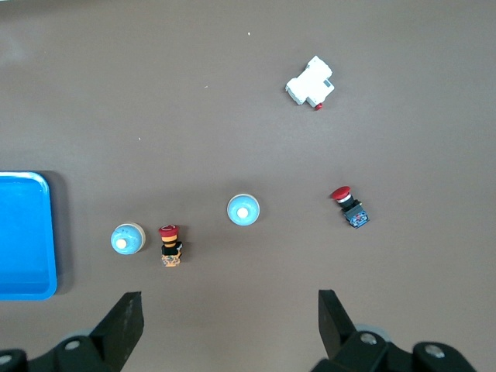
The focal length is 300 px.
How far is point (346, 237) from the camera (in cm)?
60.3
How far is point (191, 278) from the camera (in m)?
0.624
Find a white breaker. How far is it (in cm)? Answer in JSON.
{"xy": [311, 83], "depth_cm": 54.0}
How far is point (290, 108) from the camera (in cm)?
57.8
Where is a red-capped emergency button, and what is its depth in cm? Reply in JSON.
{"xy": [349, 208], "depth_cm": 57.6}
